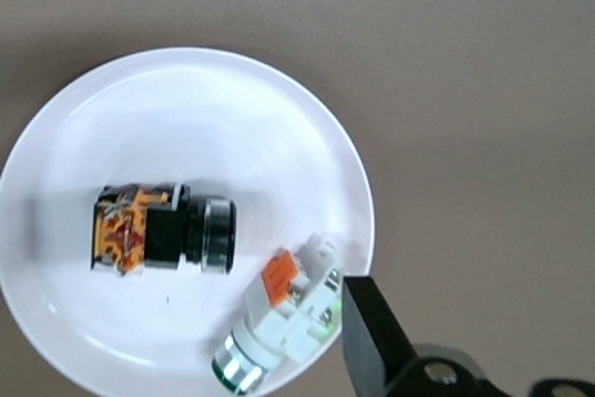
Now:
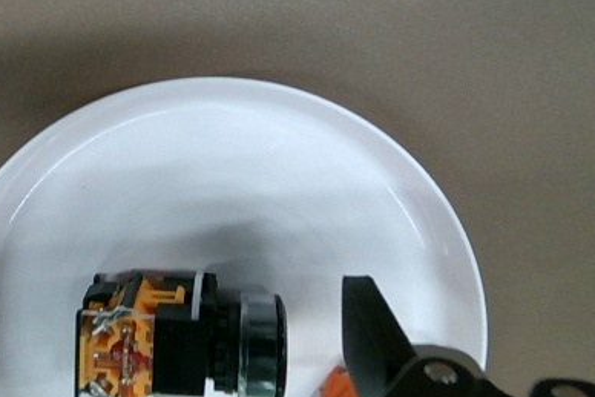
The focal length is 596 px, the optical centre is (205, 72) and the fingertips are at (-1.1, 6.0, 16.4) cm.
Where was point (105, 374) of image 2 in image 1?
[112, 247]
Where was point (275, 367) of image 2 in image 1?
[226, 243]
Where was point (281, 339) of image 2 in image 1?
[232, 227]
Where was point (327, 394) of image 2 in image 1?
[265, 274]
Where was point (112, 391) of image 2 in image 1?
[117, 259]
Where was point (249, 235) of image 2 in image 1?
[213, 160]
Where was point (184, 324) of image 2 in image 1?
[167, 213]
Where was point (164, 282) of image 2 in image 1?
[153, 191]
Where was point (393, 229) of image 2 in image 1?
[315, 160]
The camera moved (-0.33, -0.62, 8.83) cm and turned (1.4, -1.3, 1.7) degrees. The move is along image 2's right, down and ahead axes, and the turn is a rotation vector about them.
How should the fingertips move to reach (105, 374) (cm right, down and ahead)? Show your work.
Match in image 1: (112, 247)
Lens distortion: small
Without the rotation = (112, 247) rotated by (-1.4, 1.3, -1.7) degrees = (131, 265)
Parallax in y = 265 − 374 = -109 px
Pixels from centre = 265 − 72 = 193 px
Depth = (focal length × move down − pixels from centre × move ahead) ÷ parallax = (596 × (-0.62) − 193 × 8.83) ÷ (-109) = (-369.52 − 1704.19) ÷ (-109) = -2073.71 ÷ (-109) = 19.0 cm
Right of the camera = (x − centre x) × depth ÷ focal length = (105 − 205) × 19.0 ÷ 596 = -3.2 cm
Down from the camera = (y − centre y) × depth ÷ focal length = (374 − 72) × 19.0 ÷ 596 = 9.6 cm
From the fingertips = (right, down, depth) − fingertips = (-3.2, 9.6, 19.0) − (-1.1, 6.0, 16.4) = (-2.1, 3.6, 2.6) cm
Between the fingers? no
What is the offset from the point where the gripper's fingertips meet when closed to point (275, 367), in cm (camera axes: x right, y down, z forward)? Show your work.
Match in image 1: (226, 243)
Lens distortion: small
Without the rotation = (226, 243) rotated by (-1.4, 1.3, -1.7) degrees = (245, 258)
Parallax in y = 258 − 367 = -109 px
Pixels from centre = 258 − 72 = 186 px
Depth = (focal length × move down − pixels from centre × move ahead) ÷ parallax = (596 × (-0.62) − 186 × 8.83) ÷ (-109) = (-369.52 − 1642.38) ÷ (-109) = -2011.9 ÷ (-109) = 18.5 cm
Right of the camera = (x − centre x) × depth ÷ focal length = (275 − 205) × 18.5 ÷ 596 = 2.2 cm
Down from the camera = (y − centre y) × depth ÷ focal length = (367 − 72) × 18.5 ÷ 596 = 9.2 cm
From the fingertips = (right, down, depth) − fingertips = (2.2, 9.2, 18.5) − (-1.1, 6.0, 16.4) = (3.3, 3.2, 2.1) cm
Between the fingers? no
